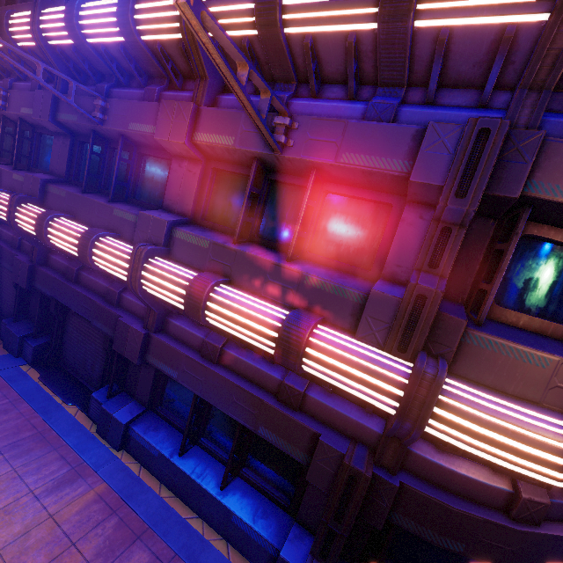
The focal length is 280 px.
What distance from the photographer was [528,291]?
4.02m

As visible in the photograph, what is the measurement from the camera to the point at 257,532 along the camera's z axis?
16.5ft

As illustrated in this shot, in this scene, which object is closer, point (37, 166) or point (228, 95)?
point (228, 95)

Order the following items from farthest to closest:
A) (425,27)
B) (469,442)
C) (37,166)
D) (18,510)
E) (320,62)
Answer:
(37,166)
(18,510)
(320,62)
(425,27)
(469,442)

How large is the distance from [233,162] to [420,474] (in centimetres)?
618

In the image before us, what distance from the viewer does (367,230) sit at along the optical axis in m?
4.77

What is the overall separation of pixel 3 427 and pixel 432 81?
413 inches

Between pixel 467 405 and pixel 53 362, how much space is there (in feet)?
35.0

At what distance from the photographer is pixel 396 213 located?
4398 millimetres

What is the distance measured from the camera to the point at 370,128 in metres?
4.02

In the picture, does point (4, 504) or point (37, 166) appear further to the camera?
point (37, 166)

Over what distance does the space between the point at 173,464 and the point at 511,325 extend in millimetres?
6638

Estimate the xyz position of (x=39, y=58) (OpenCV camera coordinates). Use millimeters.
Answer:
(-6696, -6161, 7777)

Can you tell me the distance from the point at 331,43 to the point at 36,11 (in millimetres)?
7554

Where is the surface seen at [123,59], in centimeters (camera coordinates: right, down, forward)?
(-357, -502, 637)

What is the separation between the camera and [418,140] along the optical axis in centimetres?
376

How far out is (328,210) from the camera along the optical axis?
16.6ft

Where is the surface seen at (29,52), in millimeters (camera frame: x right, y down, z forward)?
(-6760, -6147, 7551)

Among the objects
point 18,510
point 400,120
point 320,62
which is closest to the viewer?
point 400,120

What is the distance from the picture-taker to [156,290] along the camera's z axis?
530cm

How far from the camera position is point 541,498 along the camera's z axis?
3.82 m

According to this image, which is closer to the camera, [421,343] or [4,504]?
[421,343]

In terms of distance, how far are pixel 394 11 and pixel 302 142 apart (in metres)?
1.83
